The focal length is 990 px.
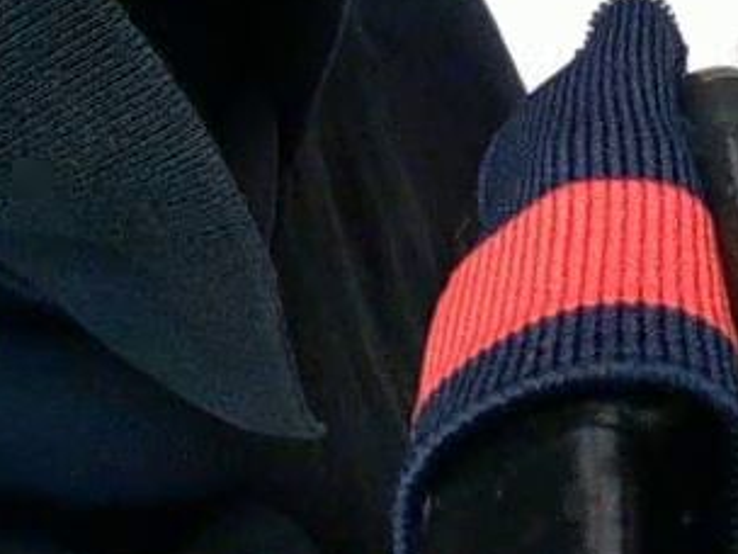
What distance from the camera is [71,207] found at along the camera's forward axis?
0.124 meters

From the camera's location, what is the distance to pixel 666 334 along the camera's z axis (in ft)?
0.182

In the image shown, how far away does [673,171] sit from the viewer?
6.4 centimetres

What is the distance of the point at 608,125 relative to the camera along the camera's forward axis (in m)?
0.068

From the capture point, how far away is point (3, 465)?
0.485ft

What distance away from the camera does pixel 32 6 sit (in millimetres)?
106

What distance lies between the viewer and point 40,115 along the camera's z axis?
11.3 cm

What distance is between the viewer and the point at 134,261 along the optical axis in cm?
13.3
